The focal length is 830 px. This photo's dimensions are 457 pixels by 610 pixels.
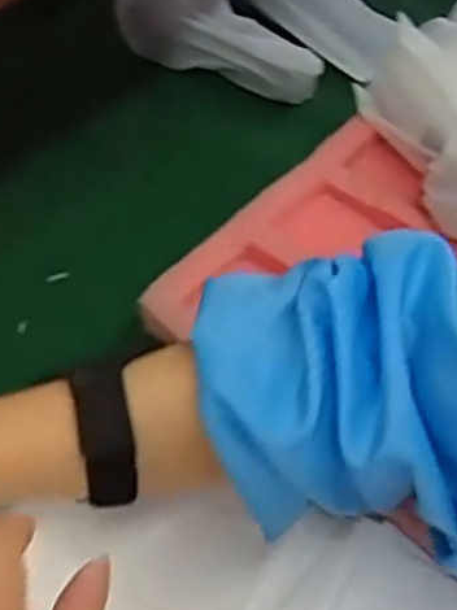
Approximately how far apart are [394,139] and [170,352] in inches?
11.27

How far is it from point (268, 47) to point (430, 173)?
0.578 feet

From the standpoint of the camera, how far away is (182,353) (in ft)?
1.25

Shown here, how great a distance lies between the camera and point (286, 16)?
2.231ft

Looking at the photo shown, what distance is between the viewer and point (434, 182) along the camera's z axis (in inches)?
21.18

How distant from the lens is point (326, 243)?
534 millimetres

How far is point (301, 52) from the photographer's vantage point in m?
0.63

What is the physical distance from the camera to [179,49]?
25.80 inches

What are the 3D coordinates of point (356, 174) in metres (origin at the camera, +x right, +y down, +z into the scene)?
(0.090, -0.092, 0.575)

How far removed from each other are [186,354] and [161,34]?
1.184 feet

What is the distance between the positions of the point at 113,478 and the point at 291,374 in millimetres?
90

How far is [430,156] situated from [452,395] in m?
0.26

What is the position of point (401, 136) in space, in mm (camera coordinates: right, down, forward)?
(124, -120, 577)

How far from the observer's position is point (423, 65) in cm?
56.3

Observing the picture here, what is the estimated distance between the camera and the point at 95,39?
0.78 metres

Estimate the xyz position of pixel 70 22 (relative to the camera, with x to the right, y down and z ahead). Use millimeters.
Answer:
(-149, -265, 764)

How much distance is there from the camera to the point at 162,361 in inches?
15.00
